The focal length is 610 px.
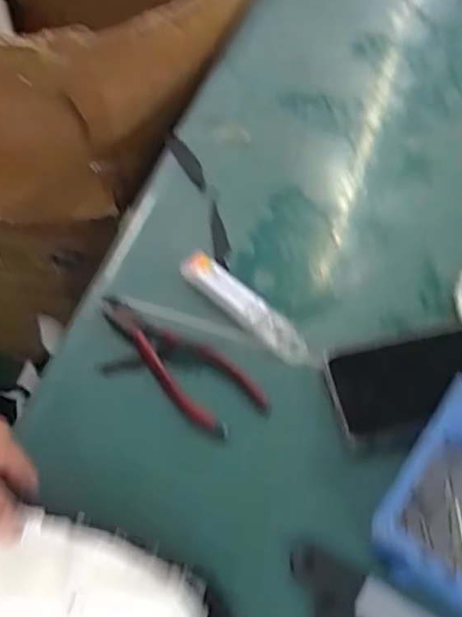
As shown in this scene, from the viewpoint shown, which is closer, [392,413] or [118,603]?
[118,603]

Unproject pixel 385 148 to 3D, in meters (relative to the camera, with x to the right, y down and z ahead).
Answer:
(0.158, -0.164, 0.614)

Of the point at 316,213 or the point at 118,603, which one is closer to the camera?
the point at 118,603

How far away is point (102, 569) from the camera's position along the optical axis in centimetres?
35.9

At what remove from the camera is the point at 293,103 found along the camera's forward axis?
647 mm

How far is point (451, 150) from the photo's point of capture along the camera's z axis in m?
0.605

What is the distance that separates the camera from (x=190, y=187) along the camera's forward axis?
0.592 metres

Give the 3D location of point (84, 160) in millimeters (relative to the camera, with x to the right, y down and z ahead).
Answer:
(-172, -175, 720)

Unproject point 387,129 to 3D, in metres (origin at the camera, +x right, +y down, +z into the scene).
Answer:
(0.165, -0.188, 0.631)

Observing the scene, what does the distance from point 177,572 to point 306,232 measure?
317 millimetres

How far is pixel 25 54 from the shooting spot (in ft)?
2.099

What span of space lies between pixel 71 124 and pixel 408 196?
38.1cm

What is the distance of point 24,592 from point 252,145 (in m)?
0.444

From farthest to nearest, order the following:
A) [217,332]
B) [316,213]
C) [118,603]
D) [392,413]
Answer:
1. [316,213]
2. [217,332]
3. [392,413]
4. [118,603]

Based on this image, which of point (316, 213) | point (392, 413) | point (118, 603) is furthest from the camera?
point (316, 213)

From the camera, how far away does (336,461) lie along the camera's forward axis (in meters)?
0.451

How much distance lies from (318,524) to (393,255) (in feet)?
0.808

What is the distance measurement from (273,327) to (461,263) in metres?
0.179

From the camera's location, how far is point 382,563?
0.416 metres

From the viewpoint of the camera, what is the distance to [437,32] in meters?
0.700

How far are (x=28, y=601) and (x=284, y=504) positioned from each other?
0.187 metres

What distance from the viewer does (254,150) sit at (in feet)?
2.023

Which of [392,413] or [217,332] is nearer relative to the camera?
[392,413]
